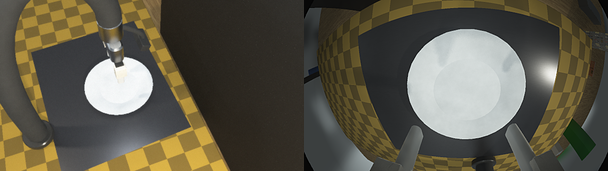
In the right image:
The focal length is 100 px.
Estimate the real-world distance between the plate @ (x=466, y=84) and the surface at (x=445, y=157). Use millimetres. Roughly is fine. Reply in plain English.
I get 274 millimeters.
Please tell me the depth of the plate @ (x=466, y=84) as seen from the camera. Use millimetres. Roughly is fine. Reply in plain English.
Roughly 185 millimeters.
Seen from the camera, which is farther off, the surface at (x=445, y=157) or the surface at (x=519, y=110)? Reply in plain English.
The surface at (x=445, y=157), I'd say.
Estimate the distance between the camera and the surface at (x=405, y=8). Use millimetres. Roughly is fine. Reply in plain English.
139 millimeters from the camera.
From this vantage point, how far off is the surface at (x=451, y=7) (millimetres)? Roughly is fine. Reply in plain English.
The camera is 139 millimeters from the surface at (x=451, y=7).
